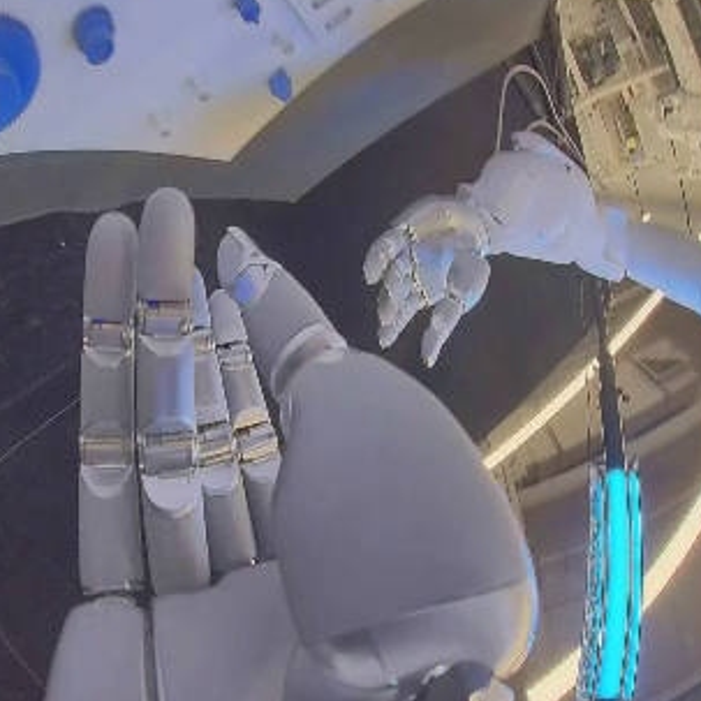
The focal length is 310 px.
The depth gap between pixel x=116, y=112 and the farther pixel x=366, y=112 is 13.4 inches.
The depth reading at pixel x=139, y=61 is 5.8 inches.
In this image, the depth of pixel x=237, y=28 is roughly 7.2 inches.
